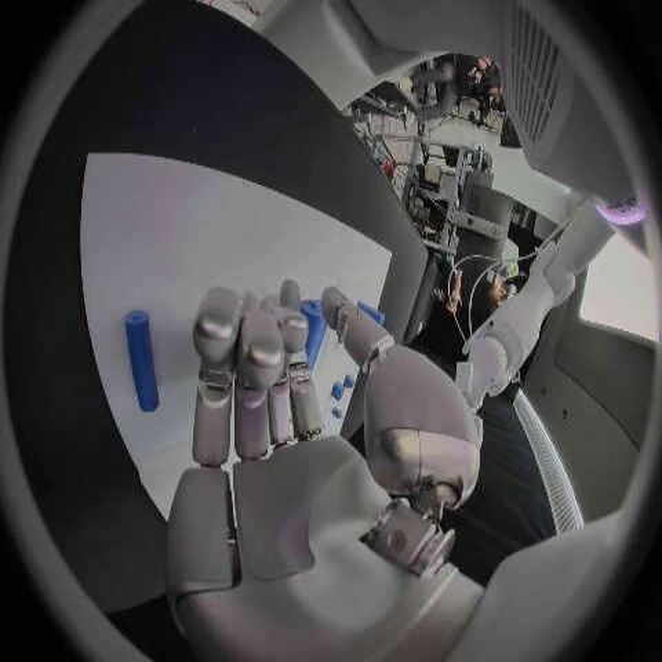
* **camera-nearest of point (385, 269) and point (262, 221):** Point (262, 221).
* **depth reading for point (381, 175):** 23 centimetres.
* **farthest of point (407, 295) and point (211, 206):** Point (407, 295).
